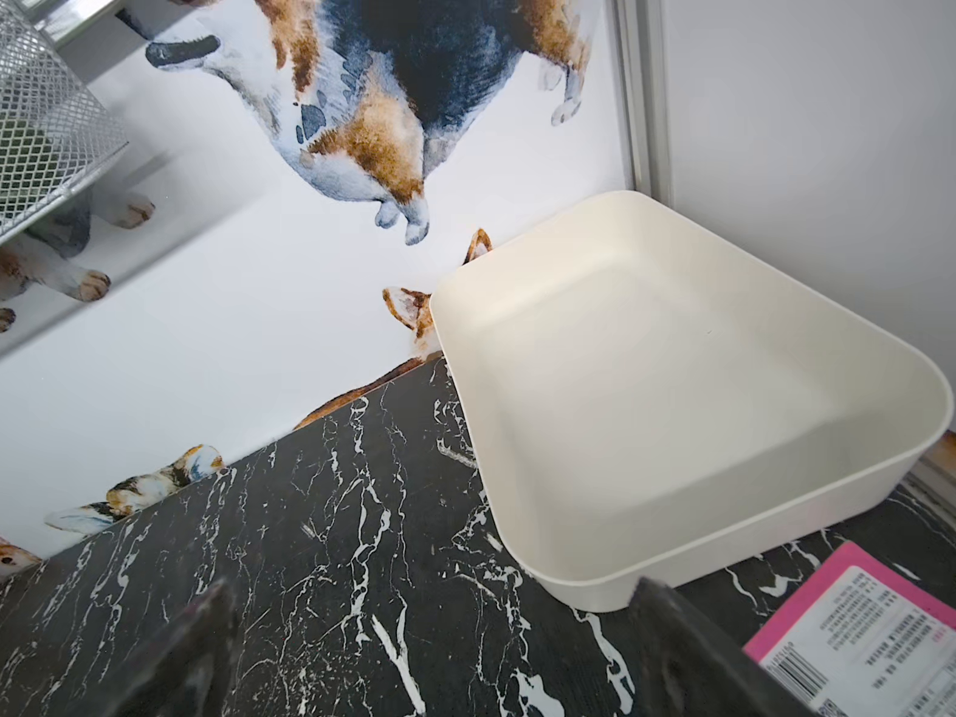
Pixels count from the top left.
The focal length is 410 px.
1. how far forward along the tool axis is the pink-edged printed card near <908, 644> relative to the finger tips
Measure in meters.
0.07 meters along the approach axis.
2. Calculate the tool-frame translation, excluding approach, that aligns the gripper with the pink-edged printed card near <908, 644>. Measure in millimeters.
Go 239 millimeters to the right and 123 millimeters down.
